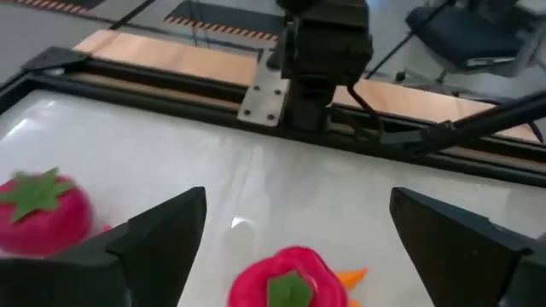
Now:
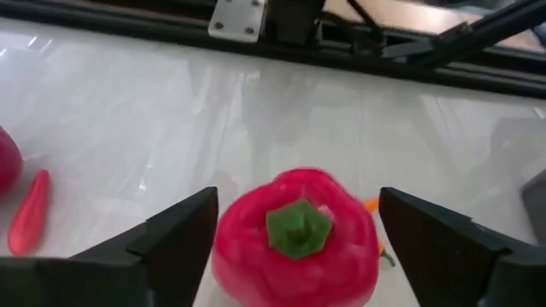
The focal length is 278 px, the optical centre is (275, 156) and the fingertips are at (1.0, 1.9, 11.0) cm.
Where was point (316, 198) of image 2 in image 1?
[305, 271]
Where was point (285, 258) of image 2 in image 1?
out of view
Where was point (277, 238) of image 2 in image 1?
[273, 301]
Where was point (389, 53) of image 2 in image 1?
[386, 140]
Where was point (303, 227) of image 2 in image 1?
[289, 296]
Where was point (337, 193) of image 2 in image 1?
[320, 268]
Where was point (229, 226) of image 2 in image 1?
[239, 288]
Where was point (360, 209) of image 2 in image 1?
[336, 283]
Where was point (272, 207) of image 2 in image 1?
[272, 275]
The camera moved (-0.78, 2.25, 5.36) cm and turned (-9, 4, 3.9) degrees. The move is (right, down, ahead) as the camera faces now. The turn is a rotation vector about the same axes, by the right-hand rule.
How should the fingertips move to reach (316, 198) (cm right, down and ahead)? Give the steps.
Match in image 1: (305, 271)
Lens distortion: small
Without the rotation = (305, 271) rotated by (9, -4, -3.9) degrees = (290, 221)
Parallax in x = 290 - 316 = -26 px
Pixels from centre = 290 - 275 = 15 px
Depth = (focal length × move right - pixels from centre × move ahead) / parallax = (278 × (-0.78) - 15 × 5.36) / (-26) = (-216.84 - 80.4) / (-26) = -297.24 / (-26) = 11.4 cm
Right of the camera = (x - centre x) × depth / focal length = (316 - 275) × 11.4 / 278 = 1.7 cm
Down from the camera = (y - centre y) × depth / focal length = (198 - 156) × 11.4 / 278 = 1.7 cm
From the fingertips = (right, down, depth) - fingertips = (1.7, 1.7, 11.4) - (1.0, 1.9, 11.0) = (0.7, -0.2, 0.4) cm
Is that point where the fingertips would close? yes
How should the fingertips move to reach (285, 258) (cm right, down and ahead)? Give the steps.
Match in image 1: out of view, so can't triangulate
Depth ≈ 10.3 cm
Right of the camera = (x - centre x) × depth / focal length = (285 - 275) × 10.3 / 278 = 0.4 cm
Down from the camera = (y - centre y) × depth / focal length = (258 - 156) × 10.3 / 278 = 3.8 cm
From the fingertips = (right, down, depth) - fingertips = (0.4, 3.8, 10.3) - (1.0, 1.9, 11.0) = (-0.6, 1.9, -0.7) cm
Is that point where the fingertips would close? maybe
